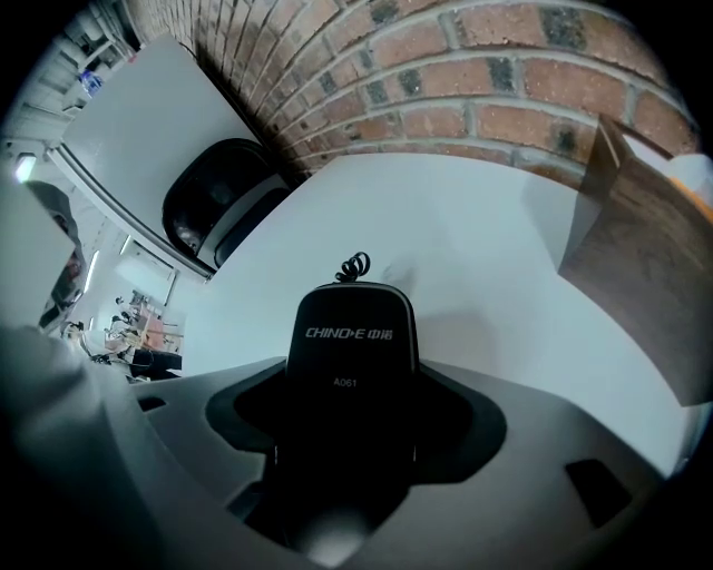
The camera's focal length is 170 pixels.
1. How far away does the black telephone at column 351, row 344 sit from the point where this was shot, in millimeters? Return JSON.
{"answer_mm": 88}
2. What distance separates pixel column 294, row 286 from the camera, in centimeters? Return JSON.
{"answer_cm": 20.5}
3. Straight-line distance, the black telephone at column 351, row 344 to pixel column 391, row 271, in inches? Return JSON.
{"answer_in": 3.5}
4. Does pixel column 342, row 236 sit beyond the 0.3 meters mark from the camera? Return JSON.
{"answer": false}
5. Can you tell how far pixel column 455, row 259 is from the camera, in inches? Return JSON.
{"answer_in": 5.3}
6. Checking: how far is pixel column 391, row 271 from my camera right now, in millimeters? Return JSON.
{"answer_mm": 158}
